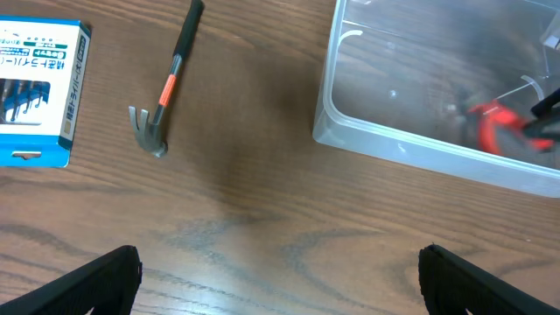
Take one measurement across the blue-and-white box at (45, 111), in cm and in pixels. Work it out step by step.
Actual size ≈ 15.0 cm
Opposite edges: (45, 18), (45, 166)
Size in pixels = 166 − 18 = 148 px
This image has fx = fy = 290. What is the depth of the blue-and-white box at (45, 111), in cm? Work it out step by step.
Distance from the camera = focal length × actual size ÷ size in pixels = 290 × 15.0 ÷ 148 = 29.4 cm
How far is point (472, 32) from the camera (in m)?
0.37
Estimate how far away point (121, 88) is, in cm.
29.9
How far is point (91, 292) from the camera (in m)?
0.07
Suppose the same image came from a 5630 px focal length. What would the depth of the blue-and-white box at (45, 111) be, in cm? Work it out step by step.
Distance from the camera = focal length × actual size ÷ size in pixels = 5630 × 15.0 ÷ 148 = 570.6 cm
